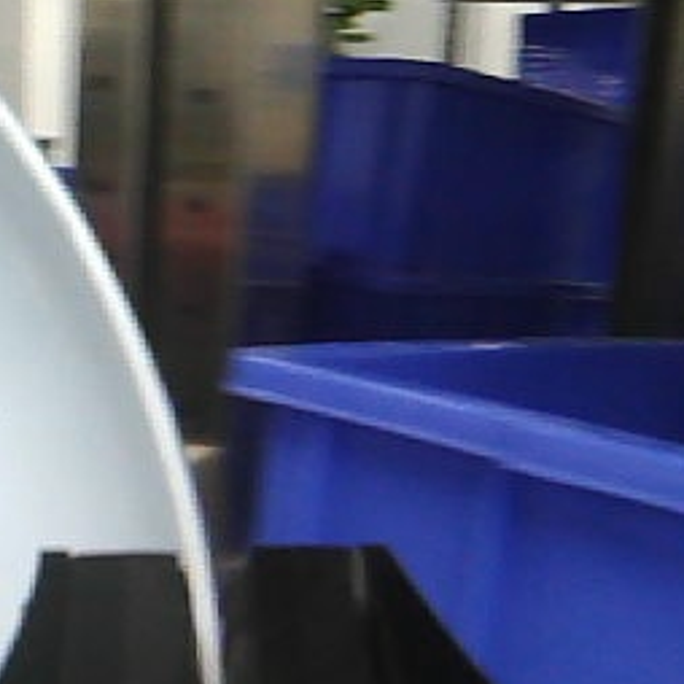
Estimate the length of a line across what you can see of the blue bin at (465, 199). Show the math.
Real size ~ 15.0 cm
Edge pixels: (459, 276), (476, 75)
Size in the image = sqrt((476 - 459)**2 + (276 - 75)**2) = 202 px
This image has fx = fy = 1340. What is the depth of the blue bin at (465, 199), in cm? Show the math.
Distance from the camera = focal length * real size / size in the image = 1340 * 15.0 / 202 = 99.5 cm
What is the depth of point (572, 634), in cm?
38.3
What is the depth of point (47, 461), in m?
0.159
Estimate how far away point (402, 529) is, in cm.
43.3
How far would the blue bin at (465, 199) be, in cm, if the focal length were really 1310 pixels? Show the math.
Distance from the camera = focal length * real size / size in the image = 1310 * 15.0 / 202 = 97.3 cm
